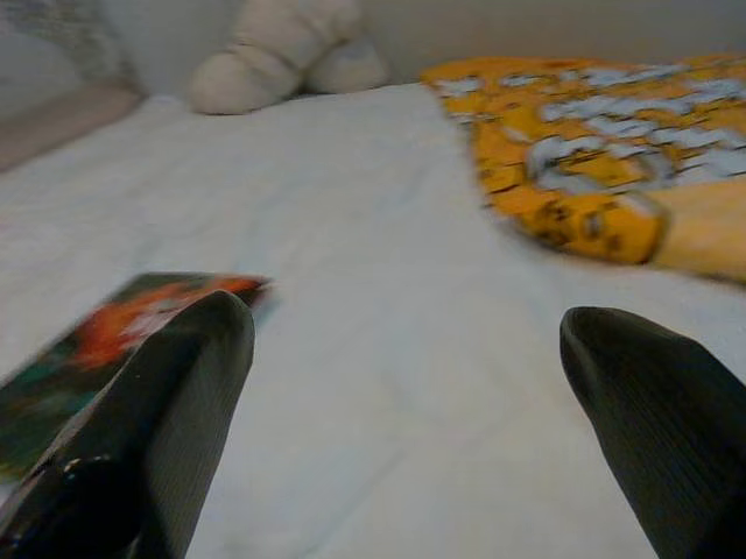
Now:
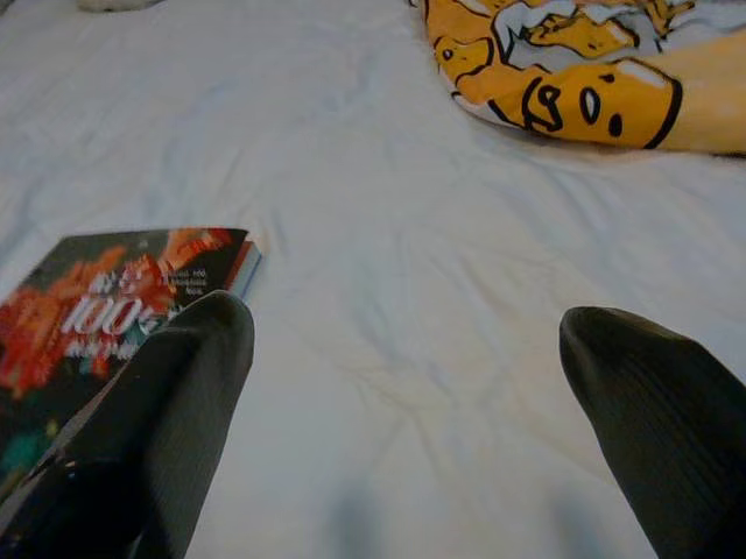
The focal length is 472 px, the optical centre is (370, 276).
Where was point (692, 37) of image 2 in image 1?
[696, 178]
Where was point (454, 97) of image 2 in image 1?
[488, 207]
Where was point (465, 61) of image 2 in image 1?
[502, 180]
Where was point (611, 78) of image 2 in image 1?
[611, 206]
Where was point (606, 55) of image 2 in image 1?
[621, 186]
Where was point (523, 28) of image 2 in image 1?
[556, 157]
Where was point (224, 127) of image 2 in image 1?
[296, 214]
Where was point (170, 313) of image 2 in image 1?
hidden
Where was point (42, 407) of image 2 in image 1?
hidden
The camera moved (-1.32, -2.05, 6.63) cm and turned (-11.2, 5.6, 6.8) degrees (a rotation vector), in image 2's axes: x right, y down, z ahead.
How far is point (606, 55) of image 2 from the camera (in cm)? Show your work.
Match in image 1: (621, 186)
Lens distortion: small
With the camera's turn undone = (621, 186) rotated by (11.2, -5.6, -6.8) degrees = (560, 64)
Shift in x = 560 - 606 = -46 px
Pixels from centre = 560 - 370 = 190 px
Depth = (focal length × move right - pixels from centre × move ahead) / shift = (472 × (-1.32) - 190 × 6.63) / (-46) = (-623.04 - 1259.7) / (-46) = -1882.74 / (-46) = 40.9 cm
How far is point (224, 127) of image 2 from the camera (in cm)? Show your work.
Match in image 1: (296, 214)
Lens distortion: small
With the camera's turn undone = (296, 214) rotated by (11.2, -5.6, -6.8) degrees = (230, 127)
Shift in x = 230 - 224 = 6 px, too small to triangulate
Depth by eye ≈ 42.6 cm
